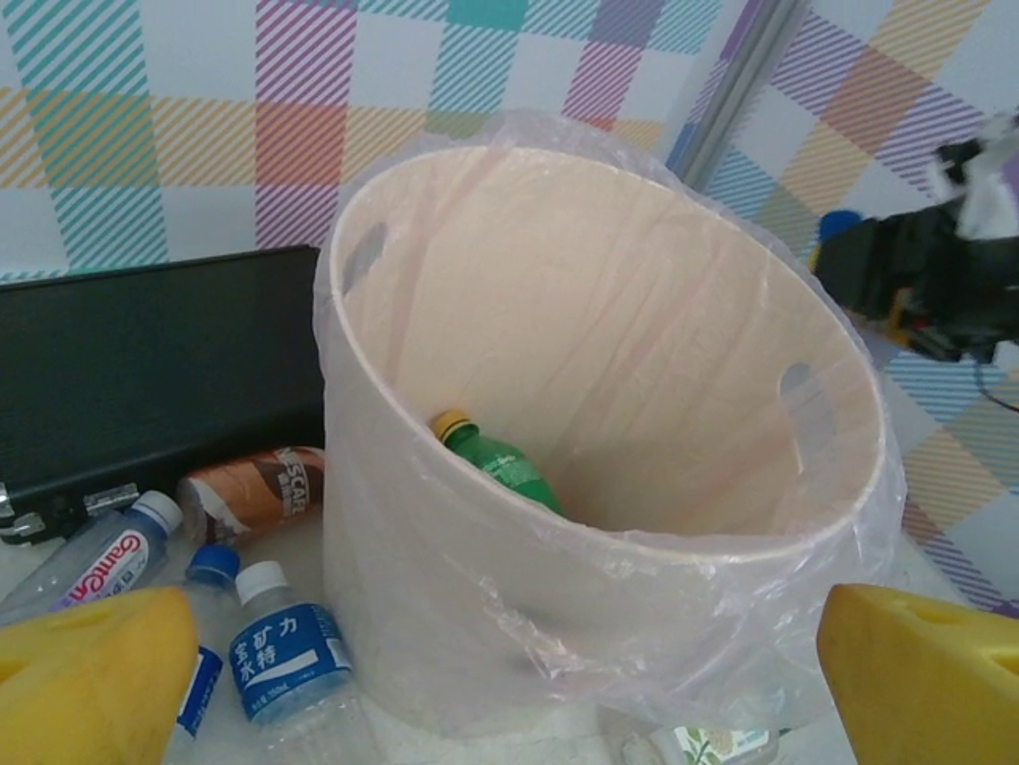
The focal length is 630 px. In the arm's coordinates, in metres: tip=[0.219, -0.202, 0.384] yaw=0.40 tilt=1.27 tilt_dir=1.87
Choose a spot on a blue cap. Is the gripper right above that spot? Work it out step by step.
Blue cap: at (220, 558)
Where the gripper would land: below the picture
Offset right in the picture: about -0.093 m
Offset up in the picture: about 0.172 m
Picture right, in the arm's axes = (cos(yaw), sin(yaw)) = (cos(0.40), sin(0.40)) = (0.921, 0.389)
Picture up, in the arm's axes = (-sin(yaw), cos(yaw)) = (-0.389, 0.921)
Move = offset right * picture right + offset up * picture up = -0.093 * (0.921, 0.389) + 0.172 * (-0.389, 0.921) = (-0.153, 0.122) m
Goal = tip + move = (0.219, -0.202) + (-0.153, 0.122) = (0.066, -0.080) m
Distance to move = sqrt((-0.153)^2 + 0.122^2) = 0.196 m
Lined up (within 0.02 m)? 0.196 >= 0.02, so no
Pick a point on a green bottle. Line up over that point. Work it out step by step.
Green bottle: at (489, 455)
Where the gripper would land: below the picture
Offset right in the picture: about 0.070 m
Offset up in the picture: about 0.248 m
Picture right, in the arm's axes = (cos(yaw), sin(yaw)) = (cos(0.40), sin(0.40)) = (0.921, 0.389)
Picture up, in the arm's axes = (-sin(yaw), cos(yaw)) = (-0.389, 0.921)
Move = offset right * picture right + offset up * picture up = 0.070 * (0.921, 0.389) + 0.248 * (-0.389, 0.921) = (-0.032, 0.256) m
Goal = tip + move = (0.219, -0.202) + (-0.032, 0.256) = (0.187, 0.054) m
Distance to move = sqrt((-0.032)^2 + 0.256^2) = 0.258 m
Lined up before moving (within 0.02 m)? 0.258 >= 0.02, so no
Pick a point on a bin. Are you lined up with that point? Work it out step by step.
Bin: at (526, 278)
Where the gripper would land: below the picture
Offset right in the picture: about 0.064 m
Offset up in the picture: about 0.313 m
Picture right, in the arm's axes = (cos(yaw), sin(yaw)) = (cos(0.40), sin(0.40)) = (0.921, 0.389)
Picture up, in the arm's axes = (-sin(yaw), cos(yaw)) = (-0.389, 0.921)
Move = offset right * picture right + offset up * picture up = 0.064 * (0.921, 0.389) + 0.313 * (-0.389, 0.921) = (-0.063, 0.313) m
Goal = tip + move = (0.219, -0.202) + (-0.063, 0.313) = (0.156, 0.111) m
Distance to move = sqrt((-0.063)^2 + 0.313^2) = 0.319 m
Lined up (within 0.02 m)? 0.319 >= 0.02, so no
